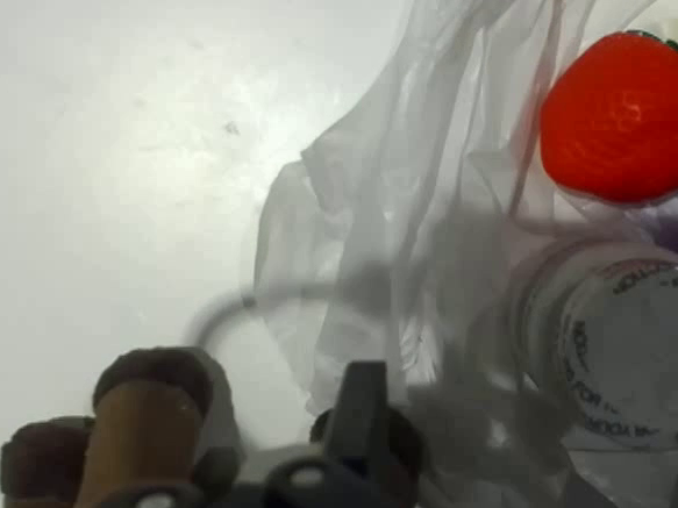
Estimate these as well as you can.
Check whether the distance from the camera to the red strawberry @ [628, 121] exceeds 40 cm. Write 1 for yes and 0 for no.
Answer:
0
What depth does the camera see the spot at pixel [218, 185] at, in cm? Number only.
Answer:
26.0
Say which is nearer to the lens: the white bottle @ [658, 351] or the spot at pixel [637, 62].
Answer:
white bottle @ [658, 351]
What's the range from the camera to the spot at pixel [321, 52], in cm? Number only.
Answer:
25.5
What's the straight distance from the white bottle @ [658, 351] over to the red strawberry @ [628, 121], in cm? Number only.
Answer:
6.8
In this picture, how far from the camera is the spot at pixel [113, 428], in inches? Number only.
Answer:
8.8
